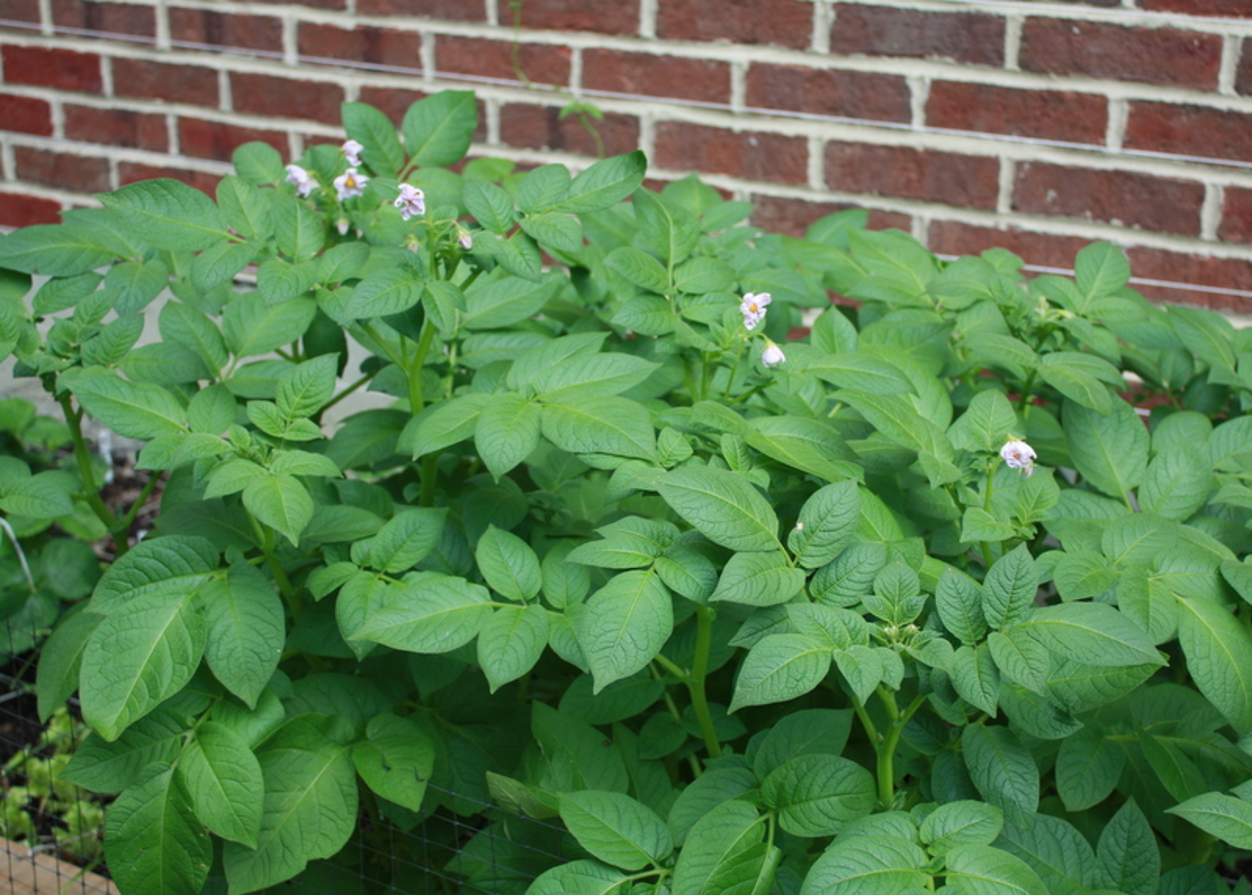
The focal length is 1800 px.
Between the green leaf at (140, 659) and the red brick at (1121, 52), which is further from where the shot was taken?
red brick
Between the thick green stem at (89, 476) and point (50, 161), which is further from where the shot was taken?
point (50, 161)
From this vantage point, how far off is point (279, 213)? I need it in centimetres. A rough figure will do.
127
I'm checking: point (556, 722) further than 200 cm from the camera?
no
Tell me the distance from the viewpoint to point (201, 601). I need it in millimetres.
1160
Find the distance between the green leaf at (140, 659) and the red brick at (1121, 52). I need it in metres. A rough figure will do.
1.13
